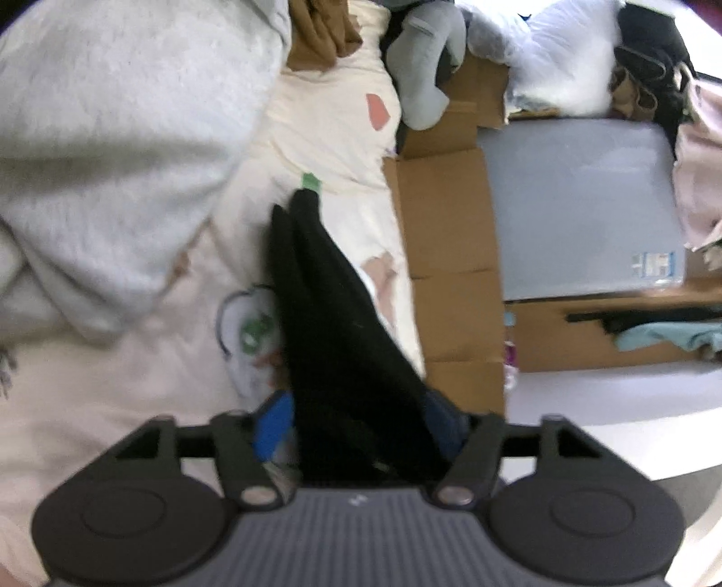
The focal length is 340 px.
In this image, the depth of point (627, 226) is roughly 23.4in.
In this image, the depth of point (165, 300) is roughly 7.6in.
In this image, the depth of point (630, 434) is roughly 25.8in.
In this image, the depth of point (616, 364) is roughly 34.3in.
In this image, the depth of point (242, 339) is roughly 10.2in.
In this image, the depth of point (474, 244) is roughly 28.7in.
